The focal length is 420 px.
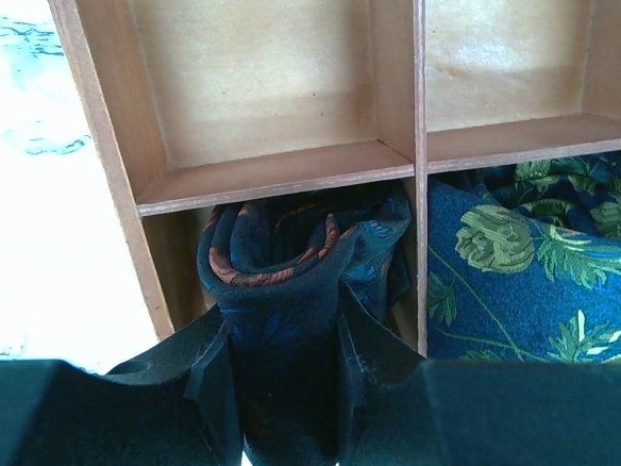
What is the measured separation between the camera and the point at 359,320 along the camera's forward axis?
0.333ft

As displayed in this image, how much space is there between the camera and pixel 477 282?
0.129 meters

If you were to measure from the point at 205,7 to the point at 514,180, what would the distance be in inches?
4.89

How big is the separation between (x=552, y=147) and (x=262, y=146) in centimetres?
9.9

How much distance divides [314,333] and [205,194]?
0.175ft

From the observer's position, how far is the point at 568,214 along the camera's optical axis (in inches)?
5.73

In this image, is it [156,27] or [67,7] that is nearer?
[67,7]

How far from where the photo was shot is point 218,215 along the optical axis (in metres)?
0.122

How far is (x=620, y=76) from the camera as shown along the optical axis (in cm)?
14.9

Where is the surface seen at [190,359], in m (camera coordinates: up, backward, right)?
(-0.024, -0.078, -0.022)

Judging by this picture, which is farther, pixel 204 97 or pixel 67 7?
pixel 204 97

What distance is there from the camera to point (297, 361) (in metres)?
0.078

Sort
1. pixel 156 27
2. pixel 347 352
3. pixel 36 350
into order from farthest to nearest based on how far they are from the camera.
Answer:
pixel 36 350, pixel 156 27, pixel 347 352

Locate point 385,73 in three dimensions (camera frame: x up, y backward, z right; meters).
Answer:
(0.053, -0.139, 0.025)

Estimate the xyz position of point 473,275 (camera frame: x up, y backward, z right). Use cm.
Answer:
(-1.3, -12.9, 5.1)

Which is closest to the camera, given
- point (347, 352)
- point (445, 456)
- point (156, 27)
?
point (445, 456)

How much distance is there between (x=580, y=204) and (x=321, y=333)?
0.364ft

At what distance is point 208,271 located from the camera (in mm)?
100

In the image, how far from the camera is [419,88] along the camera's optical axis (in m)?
0.117

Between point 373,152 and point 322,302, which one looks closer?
point 322,302

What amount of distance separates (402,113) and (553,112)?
0.080m

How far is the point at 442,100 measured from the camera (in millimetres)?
161

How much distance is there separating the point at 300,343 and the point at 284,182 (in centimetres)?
5.1
